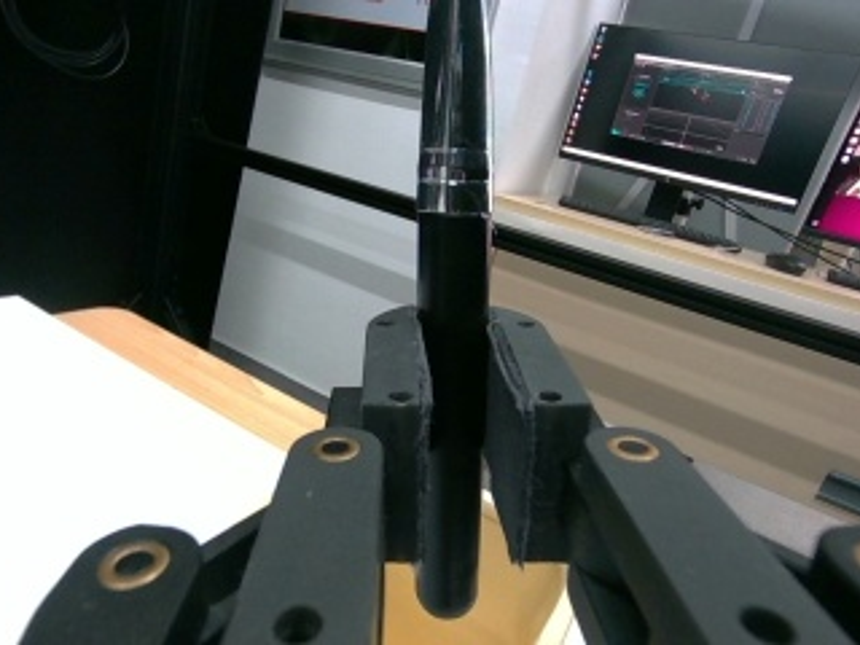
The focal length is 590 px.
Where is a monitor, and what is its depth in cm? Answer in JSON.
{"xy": [705, 114], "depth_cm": 146.0}
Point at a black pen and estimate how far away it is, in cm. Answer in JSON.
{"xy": [455, 197], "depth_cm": 9.5}
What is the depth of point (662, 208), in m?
1.62
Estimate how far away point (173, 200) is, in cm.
135.6
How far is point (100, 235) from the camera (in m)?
1.29
